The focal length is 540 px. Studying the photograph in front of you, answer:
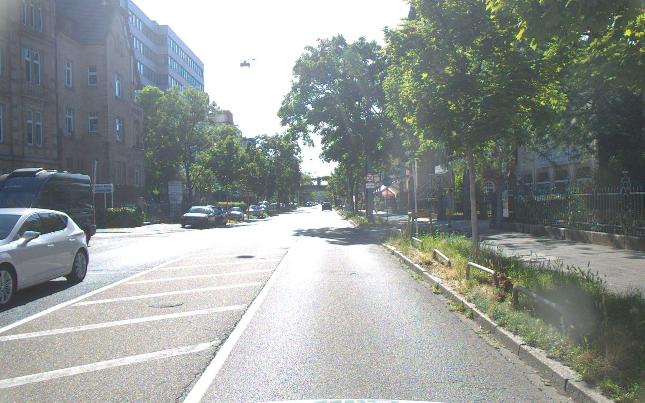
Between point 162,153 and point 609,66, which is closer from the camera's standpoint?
point 609,66

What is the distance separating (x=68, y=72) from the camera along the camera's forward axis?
135 ft

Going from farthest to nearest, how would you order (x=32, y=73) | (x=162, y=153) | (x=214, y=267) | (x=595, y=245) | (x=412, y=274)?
1. (x=162, y=153)
2. (x=32, y=73)
3. (x=595, y=245)
4. (x=214, y=267)
5. (x=412, y=274)

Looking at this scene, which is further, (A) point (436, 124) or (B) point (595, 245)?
(B) point (595, 245)

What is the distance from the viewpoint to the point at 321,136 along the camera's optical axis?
40.5 meters

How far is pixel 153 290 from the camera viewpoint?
29.4 feet

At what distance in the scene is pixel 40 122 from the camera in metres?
37.1

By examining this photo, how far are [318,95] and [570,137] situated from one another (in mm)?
20811

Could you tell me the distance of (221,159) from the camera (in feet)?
161

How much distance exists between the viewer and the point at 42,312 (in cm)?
730

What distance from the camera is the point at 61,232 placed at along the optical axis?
395 inches

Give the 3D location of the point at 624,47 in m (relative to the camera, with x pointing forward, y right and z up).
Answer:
(5.00, 2.74, 1.33)

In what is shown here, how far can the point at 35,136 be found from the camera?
36.4 metres

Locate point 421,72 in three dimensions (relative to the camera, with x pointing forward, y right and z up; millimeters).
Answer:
(10601, 1828, 2352)

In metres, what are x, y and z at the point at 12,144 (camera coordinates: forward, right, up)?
(34.62, -20.14, 3.27)

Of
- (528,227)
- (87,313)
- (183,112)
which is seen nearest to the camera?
(87,313)

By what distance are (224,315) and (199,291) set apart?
202 cm

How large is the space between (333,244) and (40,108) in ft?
92.5

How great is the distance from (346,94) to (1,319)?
27.5m

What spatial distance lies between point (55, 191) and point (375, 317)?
1568 centimetres

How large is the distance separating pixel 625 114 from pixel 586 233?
5873mm

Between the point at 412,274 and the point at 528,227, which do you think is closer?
the point at 412,274

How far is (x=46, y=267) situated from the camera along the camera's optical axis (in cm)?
932
